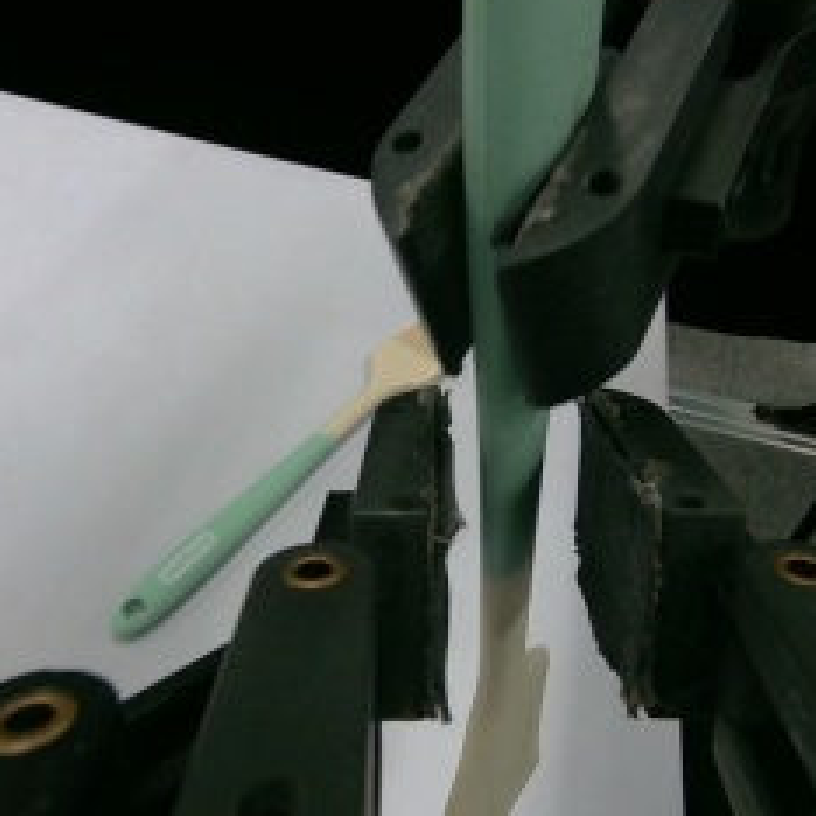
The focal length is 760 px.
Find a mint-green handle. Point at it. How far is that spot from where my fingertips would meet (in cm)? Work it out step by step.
Where the fingertips would meet: pixel (515, 447), depth: about 11.4 cm
Mint-green handle: pixel (190, 562), depth: about 26.1 cm
Ahead = object depth - fingertip depth = 26.1 - 11.4 = 14.7 cm
Right of the fingertips: about -9.9 cm
Down from the fingertips: about 4.9 cm
Distance = sqrt(ahead^2 + right^2 + down^2) = sqrt(14.7^2 + (-9.9)^2 + 4.9^2) = 18.4 cm
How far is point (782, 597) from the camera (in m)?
0.068
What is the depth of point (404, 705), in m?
0.080
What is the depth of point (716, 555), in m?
0.077
